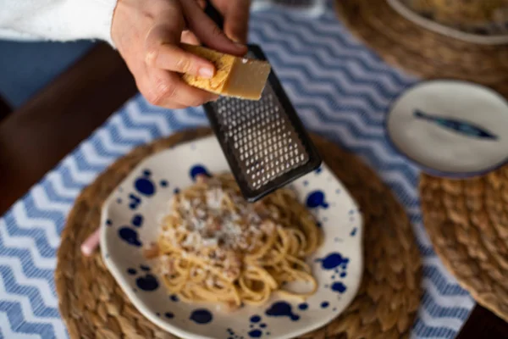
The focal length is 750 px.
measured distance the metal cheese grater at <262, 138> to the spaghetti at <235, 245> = 0.098 m
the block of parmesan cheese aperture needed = 0.030 m
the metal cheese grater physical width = 0.070 m
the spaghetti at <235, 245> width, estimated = 0.143 m
